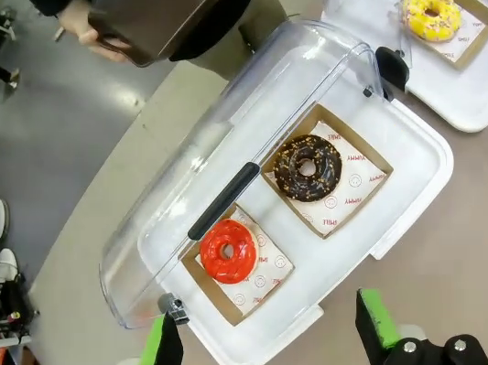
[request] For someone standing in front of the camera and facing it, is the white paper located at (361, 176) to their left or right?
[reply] left
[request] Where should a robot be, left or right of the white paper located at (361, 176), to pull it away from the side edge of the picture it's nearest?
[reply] left
